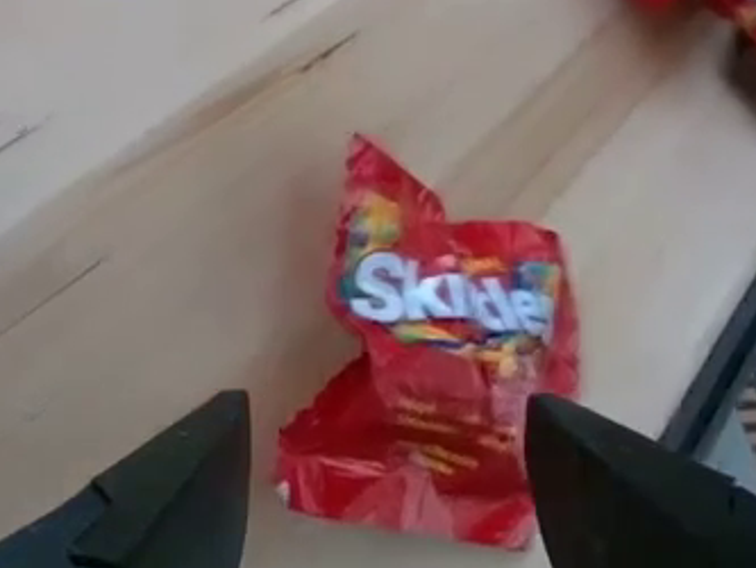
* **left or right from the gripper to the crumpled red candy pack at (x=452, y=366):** Right.
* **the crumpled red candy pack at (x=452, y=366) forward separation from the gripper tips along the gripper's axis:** 0.030 m.
